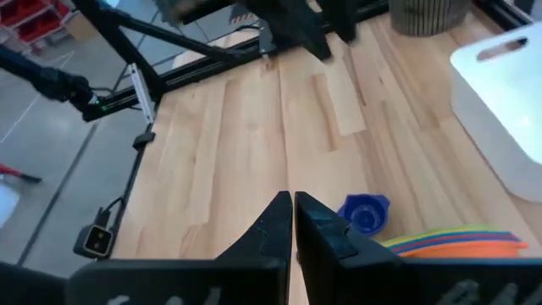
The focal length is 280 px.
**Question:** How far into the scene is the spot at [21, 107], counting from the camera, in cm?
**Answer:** From where the picture was taken, the spot at [21, 107] is about 331.1 cm away.

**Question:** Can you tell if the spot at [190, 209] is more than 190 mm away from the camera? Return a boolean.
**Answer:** True

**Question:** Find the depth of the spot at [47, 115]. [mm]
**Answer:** Along the camera's viewing axis, the spot at [47, 115] is 3206 mm out.

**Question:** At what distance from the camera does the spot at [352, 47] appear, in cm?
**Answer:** Relative to the camera, the spot at [352, 47] sits at a depth of 56.9 cm.

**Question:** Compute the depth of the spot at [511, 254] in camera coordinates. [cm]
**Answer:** From where the picture was taken, the spot at [511, 254] is about 22.2 cm away.

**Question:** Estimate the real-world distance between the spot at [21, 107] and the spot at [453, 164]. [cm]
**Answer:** Going straight from the spot at [21, 107] to the spot at [453, 164] covers 442.1 cm.

